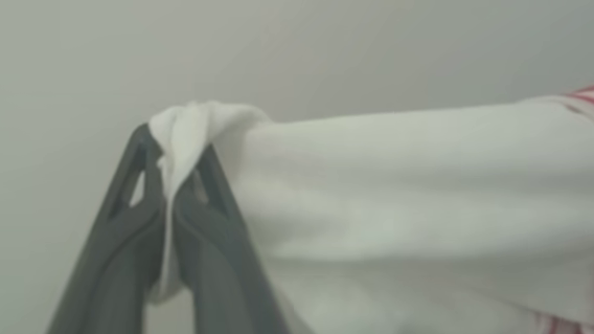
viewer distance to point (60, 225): 508 millimetres
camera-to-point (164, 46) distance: 492 millimetres
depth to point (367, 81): 600 millimetres
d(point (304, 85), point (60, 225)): 302 millimetres
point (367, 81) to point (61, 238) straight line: 377 millimetres
